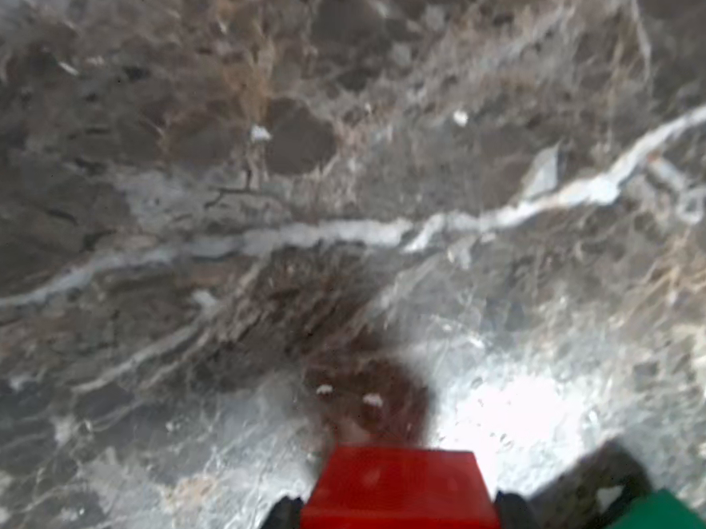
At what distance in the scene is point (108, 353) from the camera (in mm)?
124

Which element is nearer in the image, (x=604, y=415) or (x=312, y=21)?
(x=312, y=21)

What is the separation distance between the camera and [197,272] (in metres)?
0.123

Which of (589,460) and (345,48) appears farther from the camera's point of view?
(589,460)

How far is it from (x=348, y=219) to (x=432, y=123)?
0.029 m

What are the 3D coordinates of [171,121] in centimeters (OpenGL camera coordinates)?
(-3.9, 3.0, -11.7)

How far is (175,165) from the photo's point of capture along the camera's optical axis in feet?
0.389

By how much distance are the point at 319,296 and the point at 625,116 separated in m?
0.087

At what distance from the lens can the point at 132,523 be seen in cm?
13.2

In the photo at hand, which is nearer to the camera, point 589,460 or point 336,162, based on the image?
point 336,162

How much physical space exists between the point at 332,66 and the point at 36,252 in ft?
0.240

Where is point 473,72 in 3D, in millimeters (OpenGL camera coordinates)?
(29, 43, -122)

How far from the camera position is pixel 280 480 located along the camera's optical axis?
5.28 inches

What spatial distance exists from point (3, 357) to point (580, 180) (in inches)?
5.37

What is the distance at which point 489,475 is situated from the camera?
14.1 cm

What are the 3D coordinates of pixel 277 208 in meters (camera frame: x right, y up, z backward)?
(-0.017, 0.013, -0.123)

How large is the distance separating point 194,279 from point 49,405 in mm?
40

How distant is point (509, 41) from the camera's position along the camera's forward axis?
122 millimetres

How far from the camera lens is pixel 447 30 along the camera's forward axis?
0.120 m

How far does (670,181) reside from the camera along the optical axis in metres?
0.133

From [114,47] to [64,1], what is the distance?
1.2 cm
